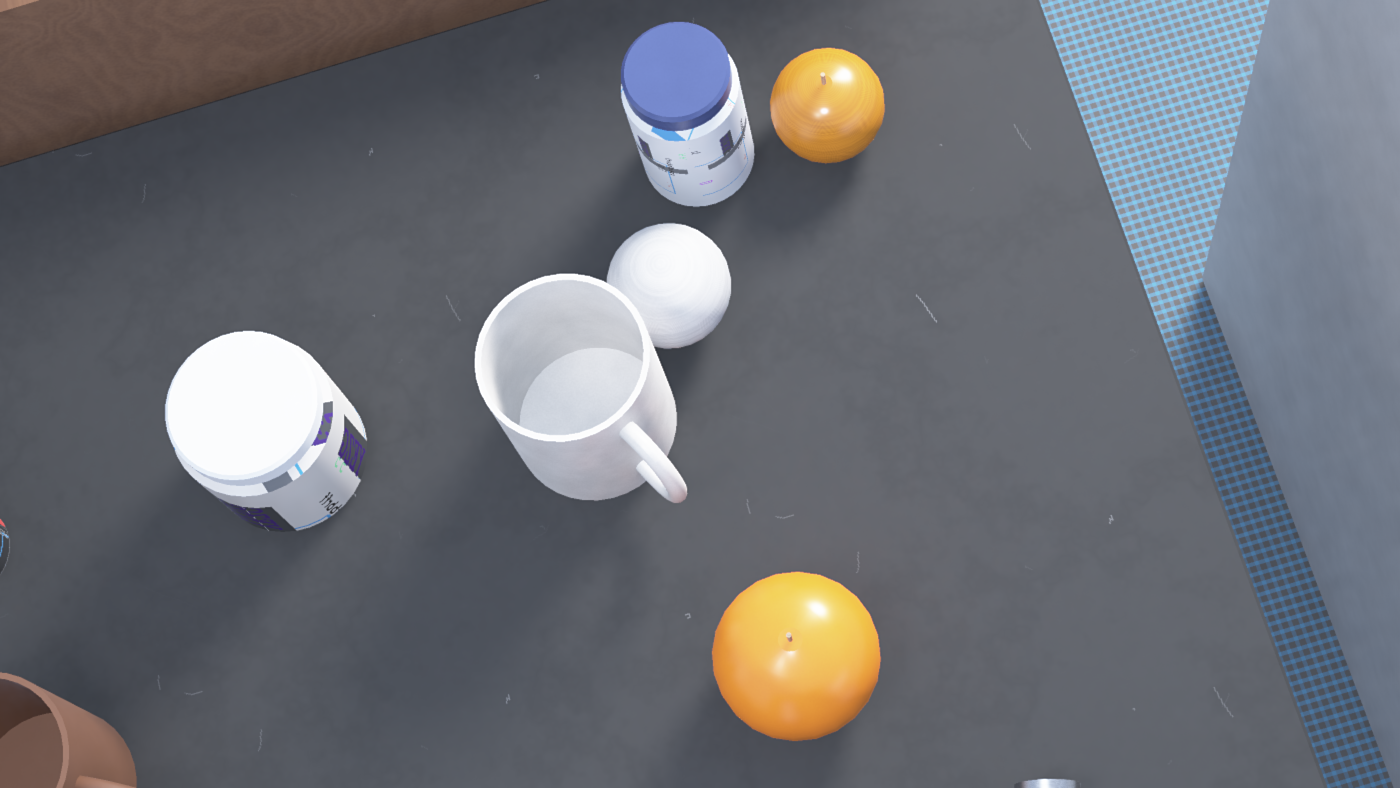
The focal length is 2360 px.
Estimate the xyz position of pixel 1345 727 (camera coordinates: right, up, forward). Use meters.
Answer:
(0.554, -0.286, 2.027)

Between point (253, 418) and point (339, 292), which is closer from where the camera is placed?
point (253, 418)

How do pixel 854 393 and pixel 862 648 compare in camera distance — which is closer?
pixel 862 648

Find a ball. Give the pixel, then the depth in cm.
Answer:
[673, 282], 122.9 cm

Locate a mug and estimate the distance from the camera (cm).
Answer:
(577, 382), 128.3 cm

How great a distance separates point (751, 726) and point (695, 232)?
0.263 metres

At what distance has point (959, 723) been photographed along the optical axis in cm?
120.5

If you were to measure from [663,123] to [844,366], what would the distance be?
6.66 inches

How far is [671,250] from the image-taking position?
1.234 m

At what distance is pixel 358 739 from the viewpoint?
123.9 cm

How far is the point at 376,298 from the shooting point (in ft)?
4.319

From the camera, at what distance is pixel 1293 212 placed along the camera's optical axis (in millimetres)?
1763

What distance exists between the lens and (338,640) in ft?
4.124

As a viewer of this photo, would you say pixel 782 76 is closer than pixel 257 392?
No

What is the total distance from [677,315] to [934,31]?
23.7 cm

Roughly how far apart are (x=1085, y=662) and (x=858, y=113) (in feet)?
1.029

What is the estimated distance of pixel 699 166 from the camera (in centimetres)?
125.5

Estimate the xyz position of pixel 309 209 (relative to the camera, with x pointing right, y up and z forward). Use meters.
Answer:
(-0.221, 0.105, 1.338)

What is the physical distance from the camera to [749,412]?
1270mm
